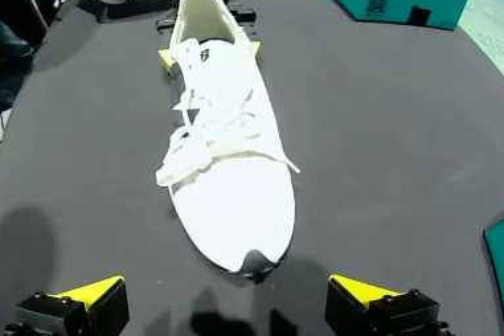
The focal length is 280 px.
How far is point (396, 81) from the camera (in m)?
0.330
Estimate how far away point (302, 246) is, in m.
0.240
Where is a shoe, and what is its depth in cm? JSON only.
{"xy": [225, 175], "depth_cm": 20.6}
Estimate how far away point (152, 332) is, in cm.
21.2
